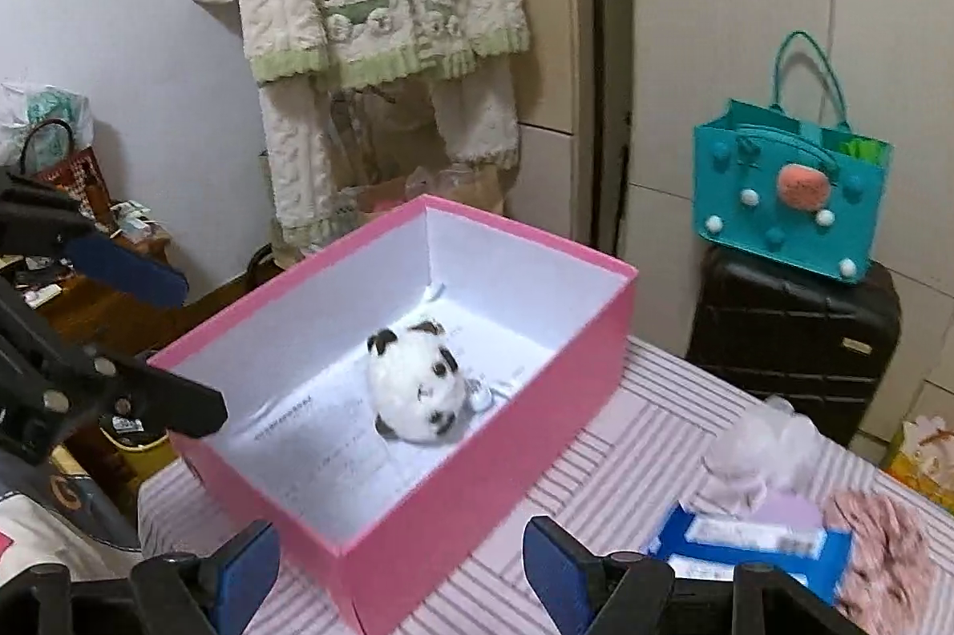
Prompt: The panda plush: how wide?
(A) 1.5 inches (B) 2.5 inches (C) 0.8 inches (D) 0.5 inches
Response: (B)

